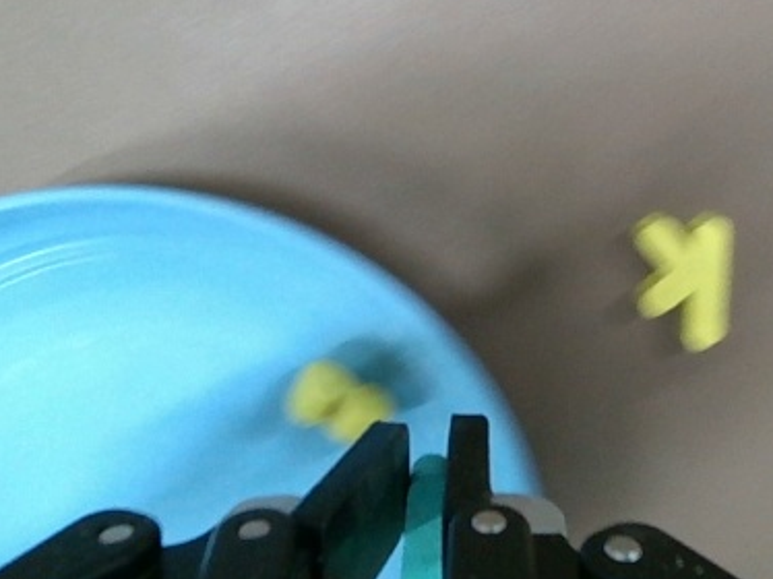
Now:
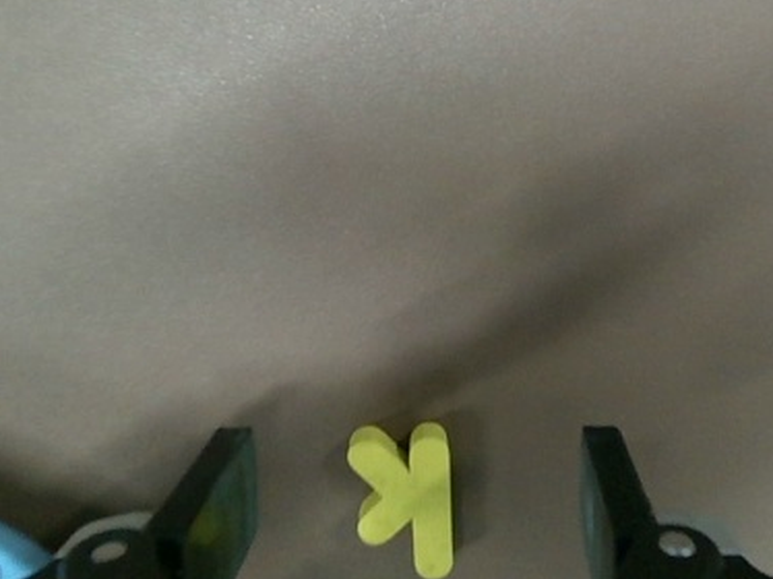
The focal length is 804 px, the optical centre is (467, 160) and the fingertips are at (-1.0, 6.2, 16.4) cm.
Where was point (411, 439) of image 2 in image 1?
[691, 225]
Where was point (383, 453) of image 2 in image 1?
[667, 236]
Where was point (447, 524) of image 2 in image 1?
[716, 302]
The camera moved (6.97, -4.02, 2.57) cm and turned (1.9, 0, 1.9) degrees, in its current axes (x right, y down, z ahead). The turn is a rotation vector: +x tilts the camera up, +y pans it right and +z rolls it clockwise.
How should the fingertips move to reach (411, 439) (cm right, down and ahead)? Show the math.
Same point in image 1: (691, 225)
Lens distortion: small
Corrected for the turn = (691, 225) rotated by (-1.9, 0, -1.9) degrees = (694, 244)
Parallax in x = 694 - 411 = 283 px
Pixels from centre = 694 - 467 = 227 px
Depth = (focal length × move right - pixels from centre × move ahead) / parallax = (804 × 6.97 - 227 × 2.57) / 283 = (5603.88 - 583.39) / 283 = 5020.49 / 283 = 17.7 cm
Right of the camera = (x - centre x) × depth / focal length = (411 - 467) × 17.7 / 804 = -1.2 cm
Down from the camera = (y - centre y) × depth / focal length = (439 - 160) × 17.7 / 804 = 6.1 cm
Offset = (right, down, depth) - fingertips = (-1.2, 6.1, 17.7) - (-1.0, 6.2, 16.4) = (-0.2, -0.1, 1.3) cm
Would closing now pinch that exact spot? maybe
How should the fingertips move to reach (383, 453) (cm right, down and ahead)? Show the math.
Same point in image 1: (667, 236)
Lens distortion: small
Corrected for the turn = (667, 236) rotated by (-1.9, 0, -1.9) degrees = (671, 256)
Parallax in x = 671 - 383 = 288 px
Pixels from centre = 671 - 467 = 204 px
Depth = (focal length × move right - pixels from centre × move ahead) / parallax = (804 × 6.97 - 204 × 2.57) / 288 = (5603.88 - 524.28) / 288 = 5079.6 / 288 = 17.6 cm
Right of the camera = (x - centre x) × depth / focal length = (383 - 467) × 17.6 / 804 = -1.8 cm
Down from the camera = (y - centre y) × depth / focal length = (453 - 160) × 17.6 / 804 = 6.4 cm
Offset = (right, down, depth) - fingertips = (-1.8, 6.4, 17.6) - (-1.0, 6.2, 16.4) = (-0.8, 0.2, 1.2) cm
Would closing now pinch that exact spot? maybe
